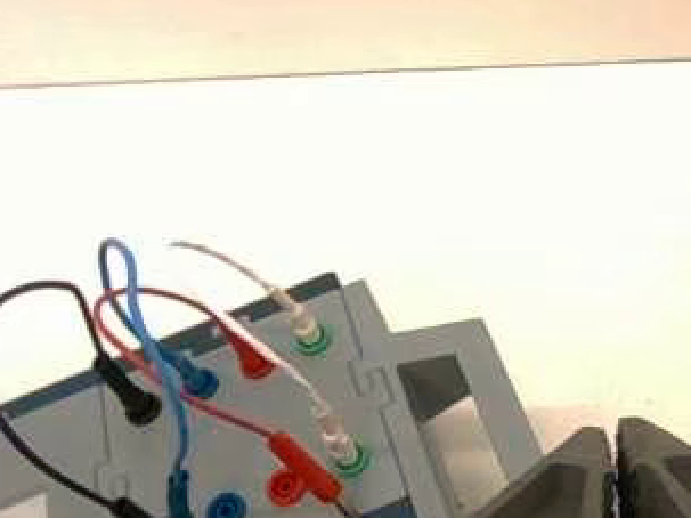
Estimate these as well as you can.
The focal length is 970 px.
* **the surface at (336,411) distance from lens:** 0.350 meters
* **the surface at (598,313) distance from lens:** 0.406 meters
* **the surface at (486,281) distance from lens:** 0.435 meters
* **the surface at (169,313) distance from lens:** 0.482 meters
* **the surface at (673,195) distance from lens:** 0.434 meters
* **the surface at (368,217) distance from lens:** 0.484 meters
